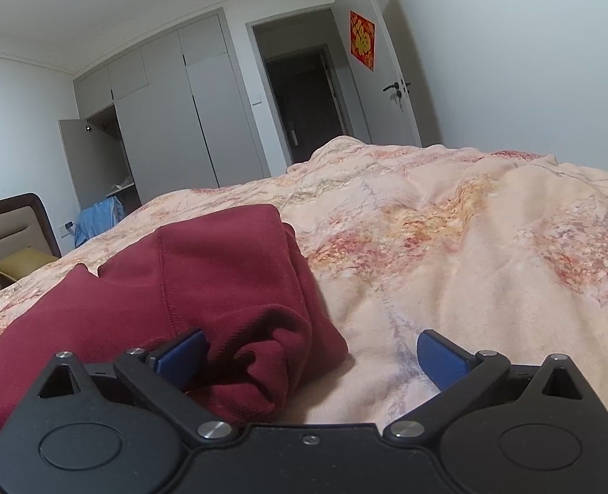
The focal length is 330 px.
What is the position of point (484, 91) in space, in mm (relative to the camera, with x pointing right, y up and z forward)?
(1075, 942, 1596)

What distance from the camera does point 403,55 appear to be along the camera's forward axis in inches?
93.55

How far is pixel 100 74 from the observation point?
251.2 centimetres

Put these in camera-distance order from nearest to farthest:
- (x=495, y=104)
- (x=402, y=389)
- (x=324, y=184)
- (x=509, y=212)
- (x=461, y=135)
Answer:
(x=402, y=389) < (x=509, y=212) < (x=324, y=184) < (x=495, y=104) < (x=461, y=135)

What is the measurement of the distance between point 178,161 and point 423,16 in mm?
2360

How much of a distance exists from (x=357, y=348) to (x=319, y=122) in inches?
173.08

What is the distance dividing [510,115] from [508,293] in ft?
6.094

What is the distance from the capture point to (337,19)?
244.5 centimetres

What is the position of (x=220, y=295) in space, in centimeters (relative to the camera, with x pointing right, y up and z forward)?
(-4.6, -2.7, 17.6)

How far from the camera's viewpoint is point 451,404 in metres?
0.061

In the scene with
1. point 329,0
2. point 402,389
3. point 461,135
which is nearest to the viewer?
point 402,389

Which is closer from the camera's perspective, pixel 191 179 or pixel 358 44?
pixel 358 44

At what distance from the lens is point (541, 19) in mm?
906

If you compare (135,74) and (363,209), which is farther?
(135,74)

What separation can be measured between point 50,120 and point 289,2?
2438 millimetres

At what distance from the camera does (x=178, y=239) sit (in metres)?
0.230

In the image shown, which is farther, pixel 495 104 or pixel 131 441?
pixel 495 104

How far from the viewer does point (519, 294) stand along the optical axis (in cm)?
13.2

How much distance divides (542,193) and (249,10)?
3181 millimetres

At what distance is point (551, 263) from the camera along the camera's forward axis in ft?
0.451

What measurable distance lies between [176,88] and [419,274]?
3.069 meters

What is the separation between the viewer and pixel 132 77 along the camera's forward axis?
8.335 feet

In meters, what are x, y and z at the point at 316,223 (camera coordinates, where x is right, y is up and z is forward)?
(0.013, 0.026, 0.355)
